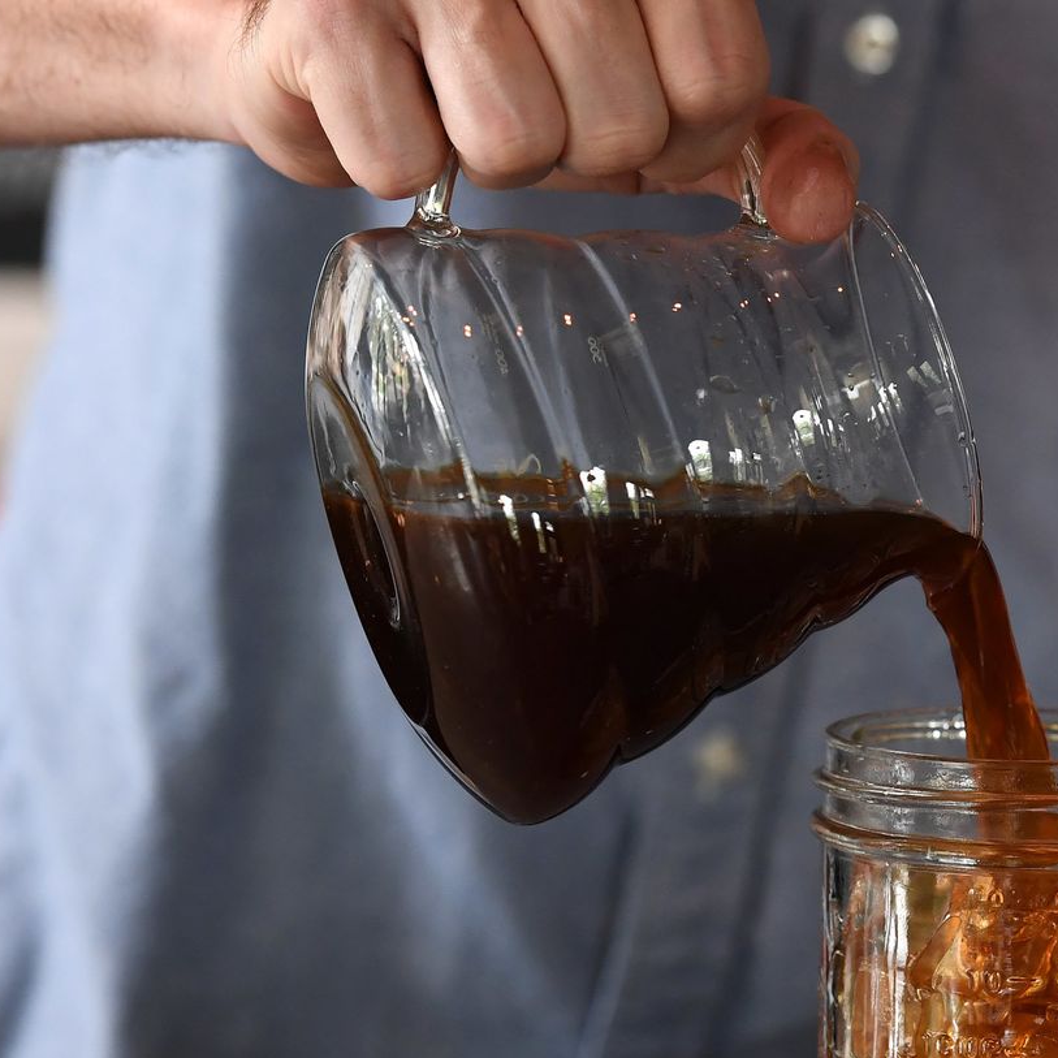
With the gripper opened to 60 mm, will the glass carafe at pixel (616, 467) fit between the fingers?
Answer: no
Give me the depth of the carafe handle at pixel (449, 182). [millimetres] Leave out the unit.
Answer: 692
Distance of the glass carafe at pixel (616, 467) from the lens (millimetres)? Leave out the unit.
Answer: 668
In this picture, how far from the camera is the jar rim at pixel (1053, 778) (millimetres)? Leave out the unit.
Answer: 680
